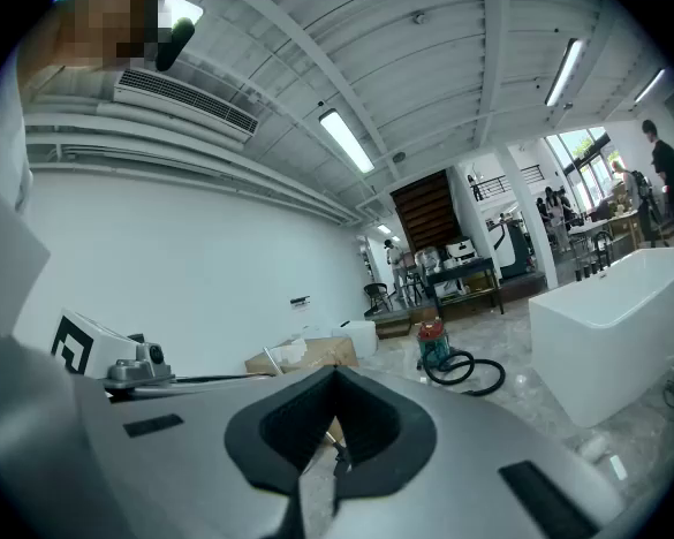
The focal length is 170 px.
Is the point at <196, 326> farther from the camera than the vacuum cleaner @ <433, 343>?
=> no
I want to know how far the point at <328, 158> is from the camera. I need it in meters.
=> 2.295 m
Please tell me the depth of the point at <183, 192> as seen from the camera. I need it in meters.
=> 1.334 m
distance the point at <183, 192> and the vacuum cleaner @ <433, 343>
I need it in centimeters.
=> 286.9 cm
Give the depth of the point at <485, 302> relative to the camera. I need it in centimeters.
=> 240.6 cm
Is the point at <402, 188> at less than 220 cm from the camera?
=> no
